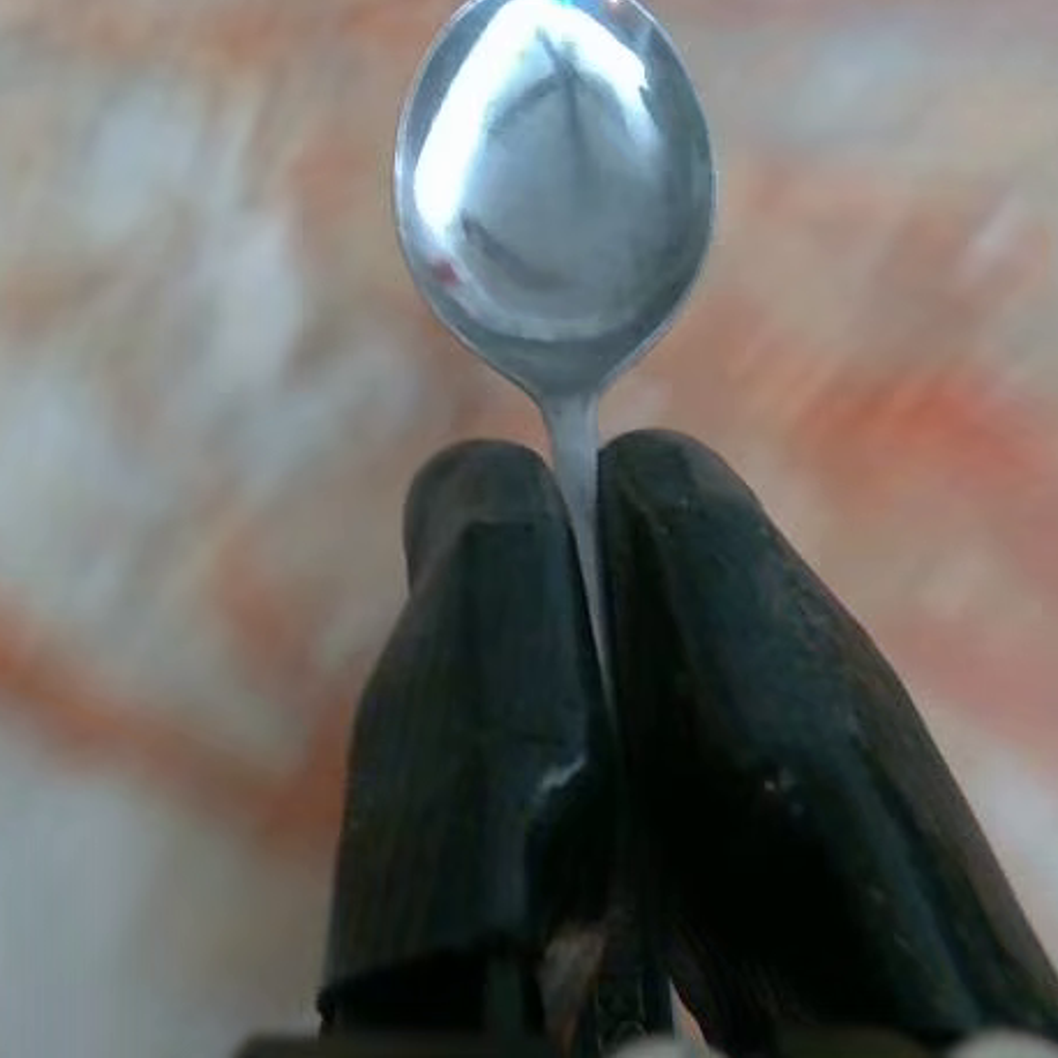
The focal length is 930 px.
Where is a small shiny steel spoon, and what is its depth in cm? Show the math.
Pixel: (555, 172)
Endpoints: (399, 233), (671, 316)
Apparent size = sqrt((671 - 399)**2 + (316 - 233)**2) = 284 px
Actual size ~ 3.6 cm
Distance from the camera = focal length * actual size / apparent size = 930 * 3.6 / 284 = 11.8 cm
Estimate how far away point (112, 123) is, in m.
0.238
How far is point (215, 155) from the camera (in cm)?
23.0
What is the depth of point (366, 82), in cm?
25.7
